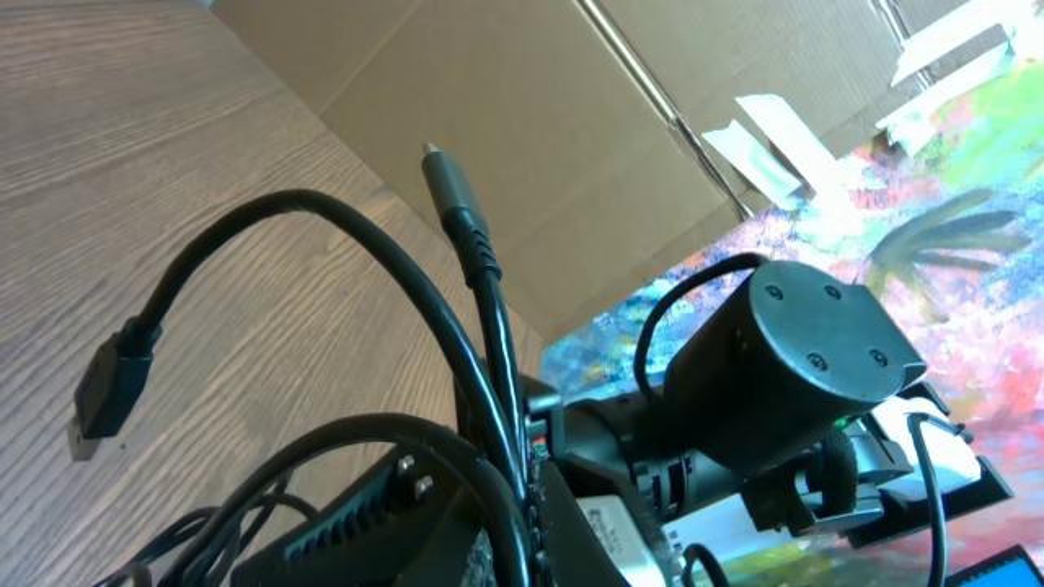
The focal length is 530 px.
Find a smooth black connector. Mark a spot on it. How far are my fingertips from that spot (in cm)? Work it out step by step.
Where the fingertips would meet: at (518, 481), depth ~ 9.5 cm
Smooth black connector: at (110, 388), depth ~ 13.7 cm
Forward = object depth - fingertip depth = 13.7 - 9.5 = 4.2 cm
Right of the fingertips ~ -10.7 cm
Down from the fingertips ~ -0.9 cm
Total distance = sqrt(forward**2 + right**2 + down**2) = sqrt(4.2**2 + (-10.7)**2 + (-0.9)**2) = 11.5 cm
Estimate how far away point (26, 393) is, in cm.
36.8
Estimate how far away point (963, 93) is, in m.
0.781
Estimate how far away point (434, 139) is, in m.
0.872
